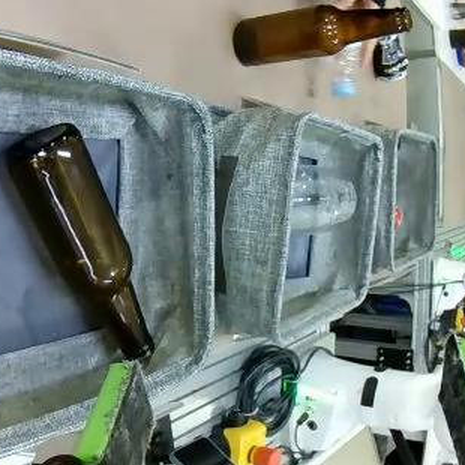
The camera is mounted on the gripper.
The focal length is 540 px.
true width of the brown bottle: 2 in
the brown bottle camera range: 15 in
